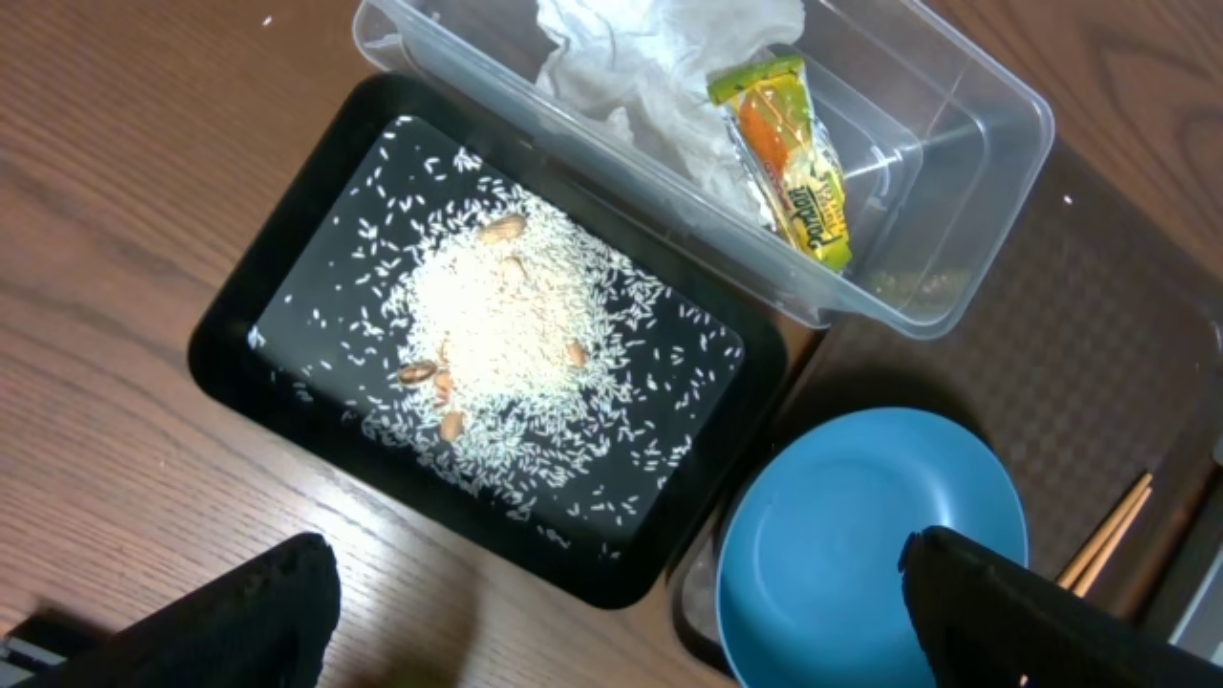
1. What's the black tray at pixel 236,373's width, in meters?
around 0.297 meters
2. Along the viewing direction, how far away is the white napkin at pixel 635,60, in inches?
around 13.2 inches
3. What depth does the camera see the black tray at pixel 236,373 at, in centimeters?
around 33.5 centimeters
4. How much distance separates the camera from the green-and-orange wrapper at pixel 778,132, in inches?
around 13.3 inches
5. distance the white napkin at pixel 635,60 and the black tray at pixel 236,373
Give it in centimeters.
around 27.6 centimeters
